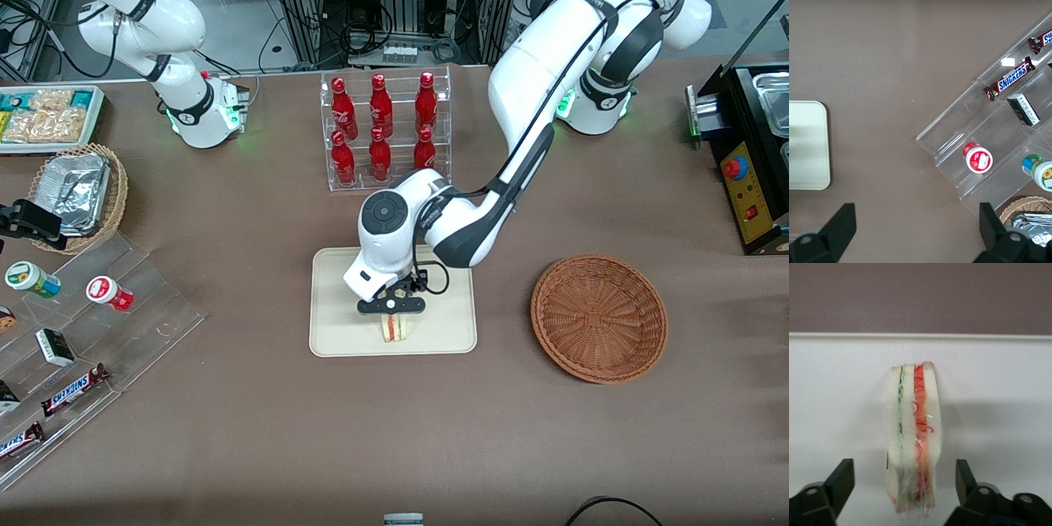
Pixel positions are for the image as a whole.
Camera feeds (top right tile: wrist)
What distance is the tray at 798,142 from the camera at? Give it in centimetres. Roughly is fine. roughly 64 cm
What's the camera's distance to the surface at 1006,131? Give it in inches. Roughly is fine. roughly 23 in
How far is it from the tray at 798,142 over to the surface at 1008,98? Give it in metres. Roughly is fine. roughly 0.58 m
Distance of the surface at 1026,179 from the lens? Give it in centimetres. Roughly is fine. roughly 52 cm
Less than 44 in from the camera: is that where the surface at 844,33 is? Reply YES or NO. YES
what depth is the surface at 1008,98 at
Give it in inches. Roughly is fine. roughly 18 in
